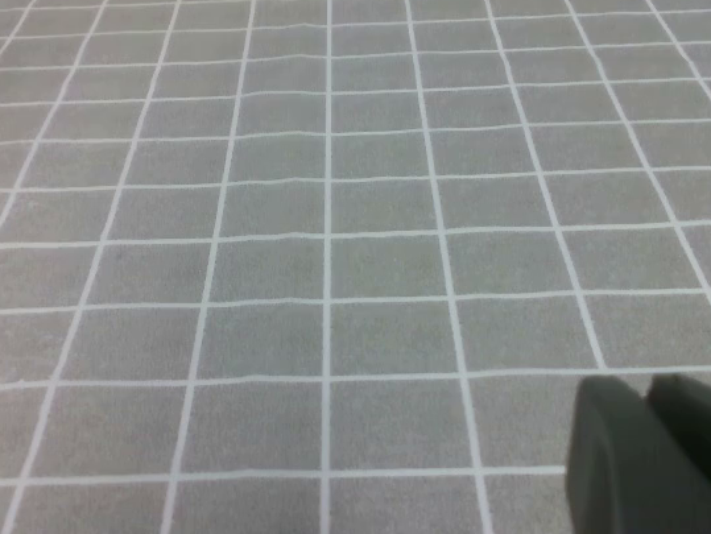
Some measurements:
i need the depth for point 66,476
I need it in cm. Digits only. 25.1
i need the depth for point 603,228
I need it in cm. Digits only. 33.1
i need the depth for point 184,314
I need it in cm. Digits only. 30.3
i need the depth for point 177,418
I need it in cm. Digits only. 26.6
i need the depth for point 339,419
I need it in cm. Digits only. 26.4
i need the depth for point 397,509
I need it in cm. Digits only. 23.8
